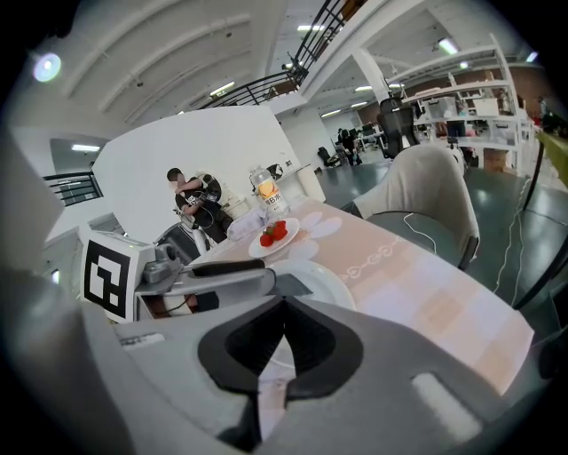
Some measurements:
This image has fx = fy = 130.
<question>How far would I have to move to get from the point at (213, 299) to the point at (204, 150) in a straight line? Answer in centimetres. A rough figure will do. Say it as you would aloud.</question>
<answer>two hundred fifty-nine centimetres</answer>
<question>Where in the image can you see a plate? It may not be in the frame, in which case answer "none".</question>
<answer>(336, 285)</answer>
